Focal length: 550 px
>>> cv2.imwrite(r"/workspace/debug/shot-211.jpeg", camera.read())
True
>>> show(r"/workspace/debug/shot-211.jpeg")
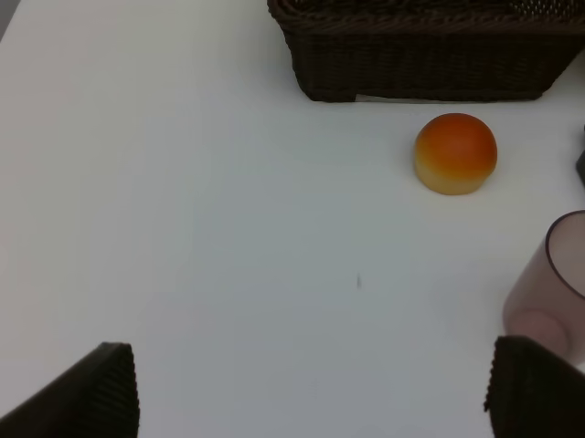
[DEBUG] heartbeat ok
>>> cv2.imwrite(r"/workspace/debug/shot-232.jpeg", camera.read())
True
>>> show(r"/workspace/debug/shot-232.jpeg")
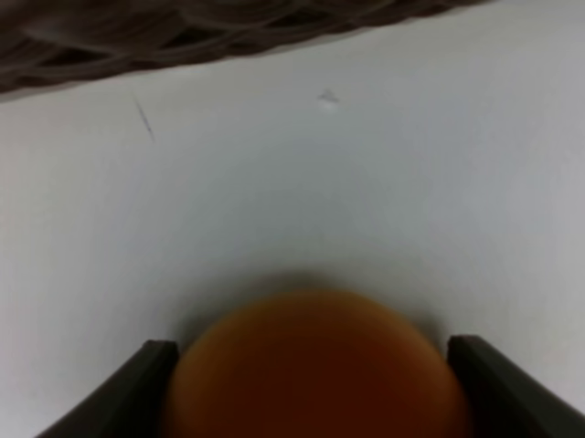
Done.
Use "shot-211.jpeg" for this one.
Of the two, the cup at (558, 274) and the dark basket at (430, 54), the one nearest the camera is the cup.
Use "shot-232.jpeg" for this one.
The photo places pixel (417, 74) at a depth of 11 centimetres.
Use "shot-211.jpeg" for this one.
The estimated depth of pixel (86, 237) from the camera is 44 centimetres.
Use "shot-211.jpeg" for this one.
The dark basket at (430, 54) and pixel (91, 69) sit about 33 centimetres from each other.
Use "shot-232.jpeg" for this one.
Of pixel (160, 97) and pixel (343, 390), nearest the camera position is pixel (343, 390).
